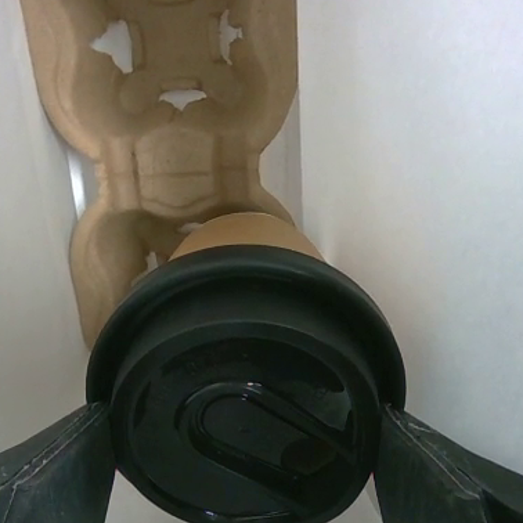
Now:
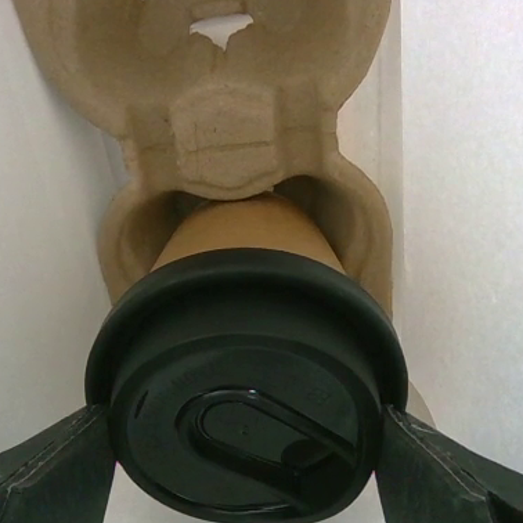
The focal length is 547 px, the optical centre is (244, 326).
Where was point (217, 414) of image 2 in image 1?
moved
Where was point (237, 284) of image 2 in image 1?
moved
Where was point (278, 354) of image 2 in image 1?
moved
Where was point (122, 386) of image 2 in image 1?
moved
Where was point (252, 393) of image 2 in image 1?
moved
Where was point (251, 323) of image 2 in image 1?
moved
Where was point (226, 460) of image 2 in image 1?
moved
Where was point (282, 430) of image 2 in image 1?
moved
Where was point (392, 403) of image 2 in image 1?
on the gripper
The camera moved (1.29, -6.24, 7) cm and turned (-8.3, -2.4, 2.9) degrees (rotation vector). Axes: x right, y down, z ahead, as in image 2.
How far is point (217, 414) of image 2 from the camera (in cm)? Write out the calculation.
In image 1: it moved, so can't triangulate
Depth ≈ 14.1 cm
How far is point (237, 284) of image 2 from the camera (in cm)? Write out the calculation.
In image 1: it moved, so can't triangulate
Depth ≈ 13.7 cm
